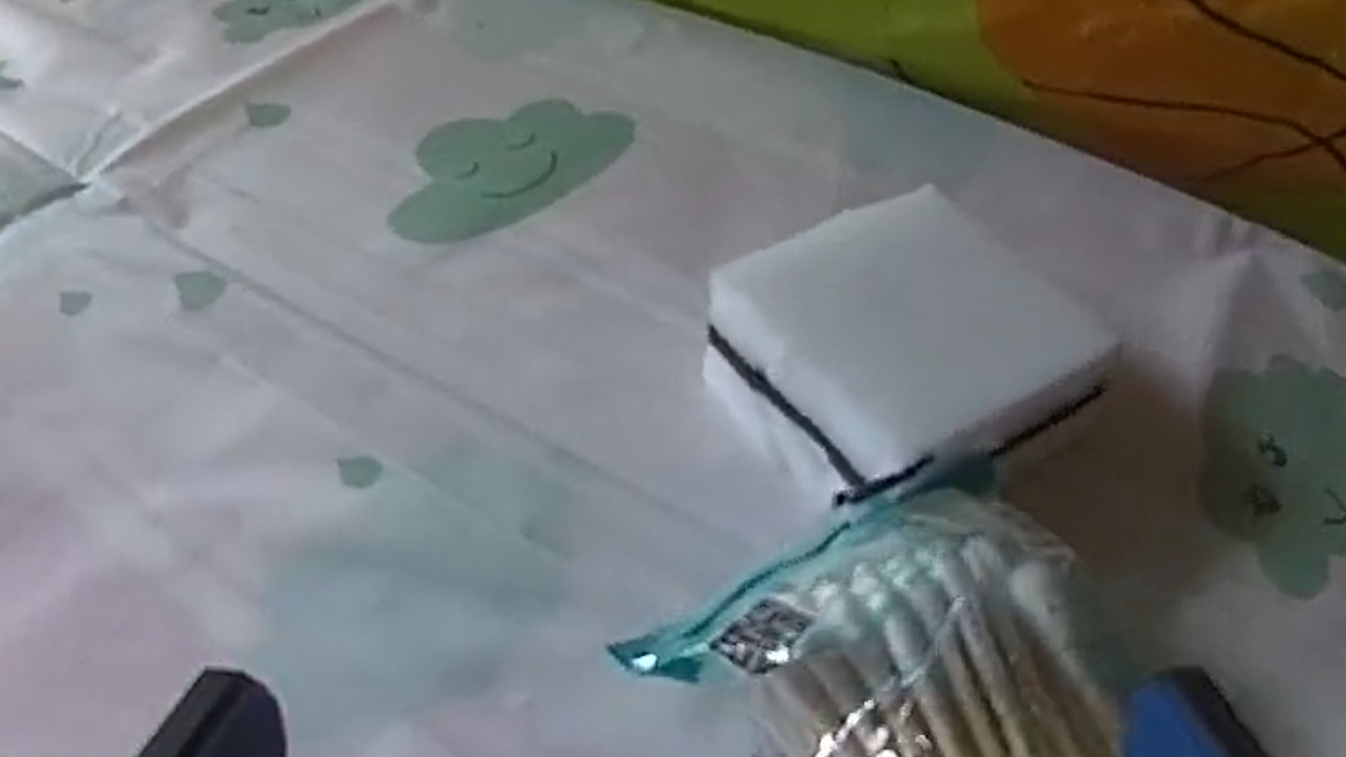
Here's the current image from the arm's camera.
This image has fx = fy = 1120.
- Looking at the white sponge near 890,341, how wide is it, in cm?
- 6.4 cm
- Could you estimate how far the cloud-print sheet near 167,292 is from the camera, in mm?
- 218 mm
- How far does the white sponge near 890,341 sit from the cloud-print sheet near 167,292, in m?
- 0.148 m
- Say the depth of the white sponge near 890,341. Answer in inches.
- 7.4 in
